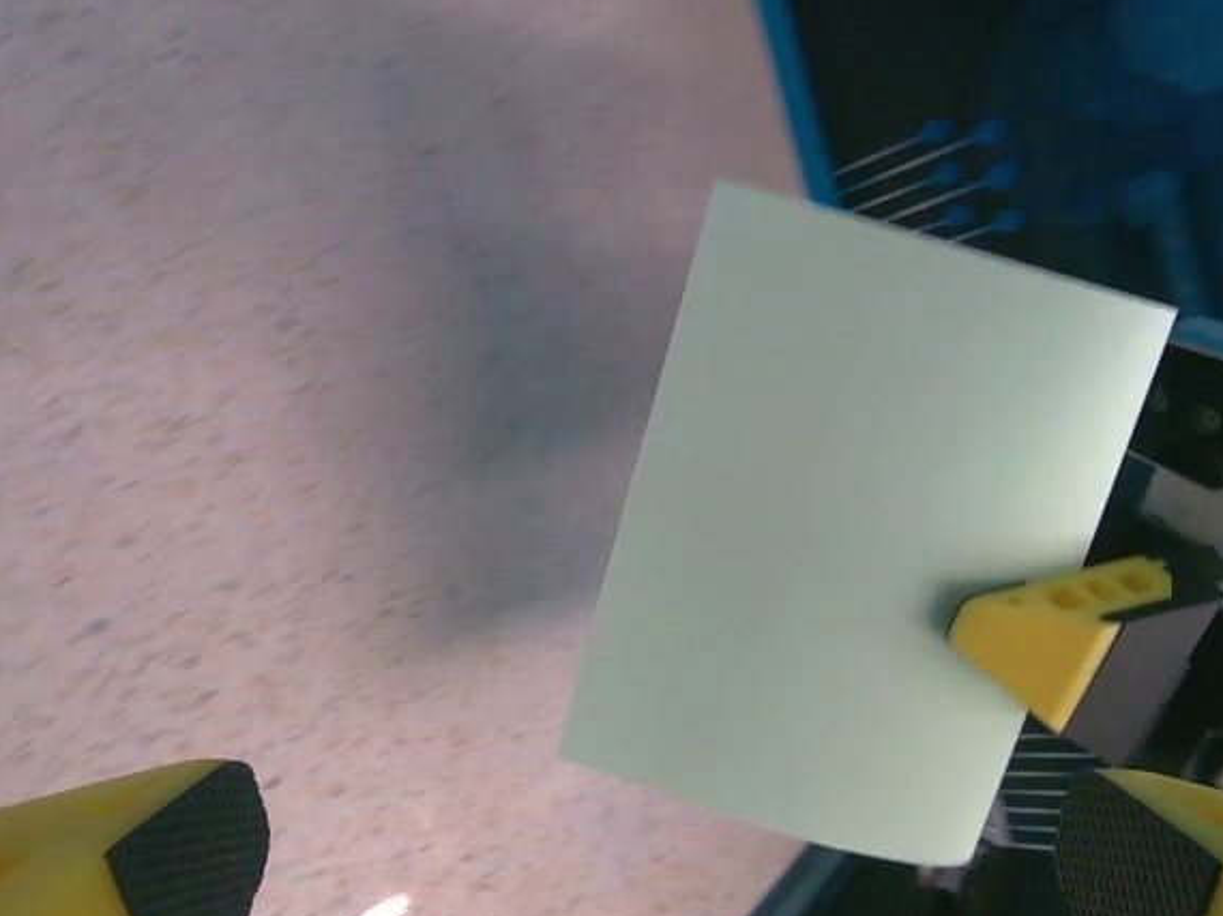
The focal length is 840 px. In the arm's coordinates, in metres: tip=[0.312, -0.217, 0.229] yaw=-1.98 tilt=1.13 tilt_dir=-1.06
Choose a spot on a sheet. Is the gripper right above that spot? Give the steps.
Sheet: pixel (863, 522)
Where the gripper would land: (28, 782)
Offset right in the picture ≈ 0.137 m
Offset up in the picture ≈ 0.074 m
Picture right, in the arm's axes = (cos(yaw), sin(yaw)) = (cos(-1.98), sin(-1.98)) = (-0.398, -0.917)
Picture up, in the arm's axes = (-sin(yaw), cos(yaw)) = (0.917, -0.398)
Move = offset right × picture right + offset up × picture up = 0.137 × (-0.398, -0.917) + 0.074 × (0.917, -0.398) = (0.013, -0.155) m
New position = tip + move = (0.312, -0.217) + (0.013, -0.155) = (0.325, -0.372) m
Distance to move = √(0.013² + (-0.155)²) = 0.156 m
Lined up (within 0.02 m)? 0.156 ≥ 0.02, so no
